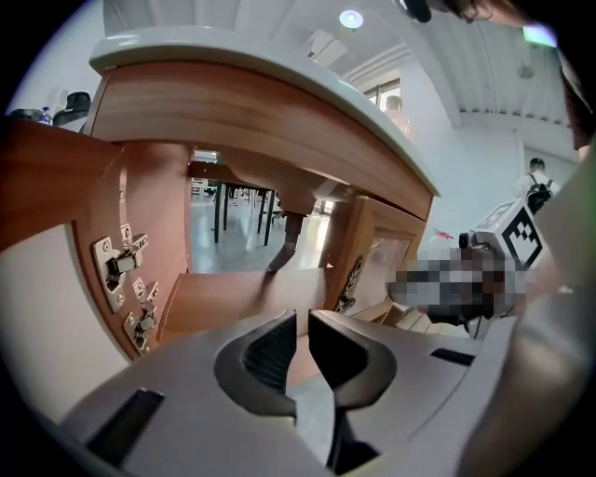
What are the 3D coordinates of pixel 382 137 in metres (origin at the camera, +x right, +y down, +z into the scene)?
(0.100, -0.124, 0.132)

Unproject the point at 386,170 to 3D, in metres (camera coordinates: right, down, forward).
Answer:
(0.116, -0.093, 0.160)

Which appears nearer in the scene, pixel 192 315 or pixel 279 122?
pixel 279 122

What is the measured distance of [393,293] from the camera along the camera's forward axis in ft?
0.482

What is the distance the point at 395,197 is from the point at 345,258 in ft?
0.412

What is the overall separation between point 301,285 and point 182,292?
1.018 feet

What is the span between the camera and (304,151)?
0.355 feet

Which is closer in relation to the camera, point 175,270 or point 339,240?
point 175,270

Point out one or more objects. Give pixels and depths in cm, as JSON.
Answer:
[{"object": "wooden cabinet", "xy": [251, 121], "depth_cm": 8.2}]

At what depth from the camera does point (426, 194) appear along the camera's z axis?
250 millimetres

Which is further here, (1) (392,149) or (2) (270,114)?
(1) (392,149)

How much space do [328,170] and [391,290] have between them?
0.159m

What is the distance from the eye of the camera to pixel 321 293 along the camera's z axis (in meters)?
0.379

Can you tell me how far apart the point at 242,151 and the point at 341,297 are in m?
0.224

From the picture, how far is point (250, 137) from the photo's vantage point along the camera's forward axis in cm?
8.7

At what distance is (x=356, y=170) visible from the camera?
0.139m

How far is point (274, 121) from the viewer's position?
88 millimetres

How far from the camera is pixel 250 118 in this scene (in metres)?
0.080
